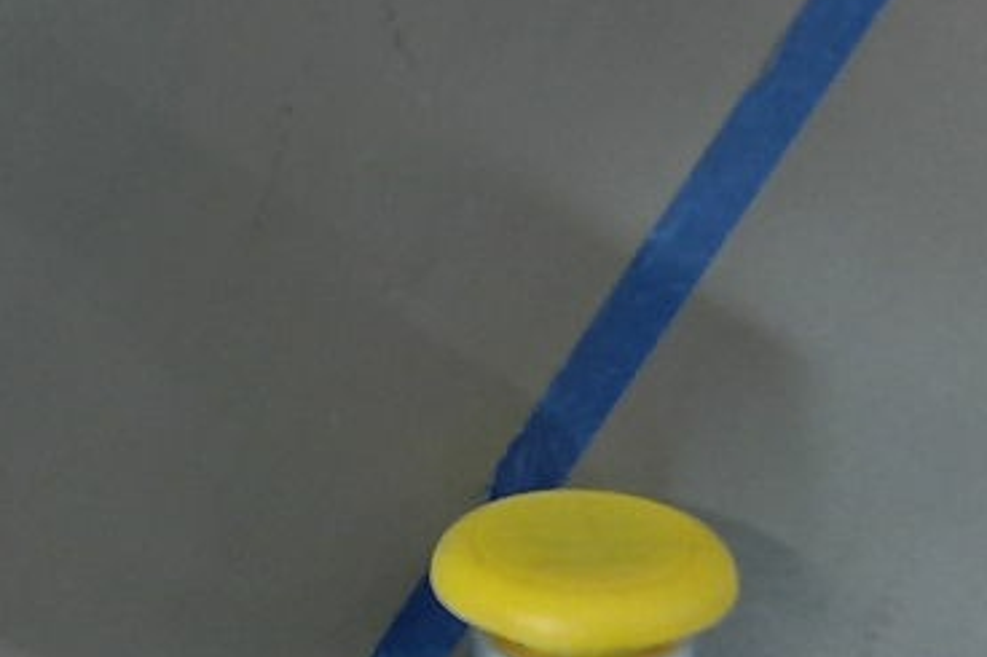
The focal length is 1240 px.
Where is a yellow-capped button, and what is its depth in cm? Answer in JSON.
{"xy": [577, 575], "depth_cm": 15.1}
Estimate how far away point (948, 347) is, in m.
0.185
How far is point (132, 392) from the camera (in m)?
0.171
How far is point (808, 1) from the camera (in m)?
0.175
